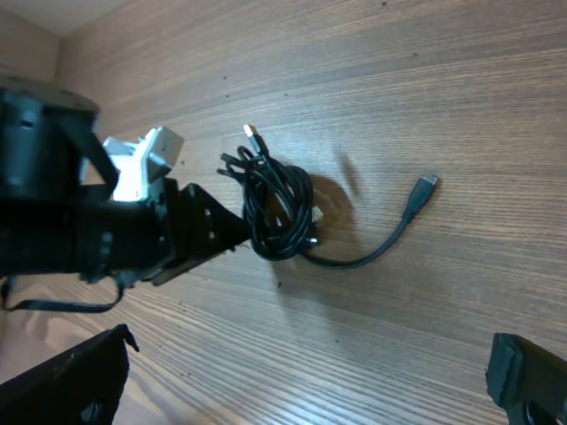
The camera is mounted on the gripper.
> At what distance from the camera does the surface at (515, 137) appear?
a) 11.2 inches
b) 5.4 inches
a
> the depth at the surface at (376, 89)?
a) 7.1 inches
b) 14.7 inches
b
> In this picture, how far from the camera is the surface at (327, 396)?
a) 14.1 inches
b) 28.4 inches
a
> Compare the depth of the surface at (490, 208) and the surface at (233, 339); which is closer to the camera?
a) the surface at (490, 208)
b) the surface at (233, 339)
a
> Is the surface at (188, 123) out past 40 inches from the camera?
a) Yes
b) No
b
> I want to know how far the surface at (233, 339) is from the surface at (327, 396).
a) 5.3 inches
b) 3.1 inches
a
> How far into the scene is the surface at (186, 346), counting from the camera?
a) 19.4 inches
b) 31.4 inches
a
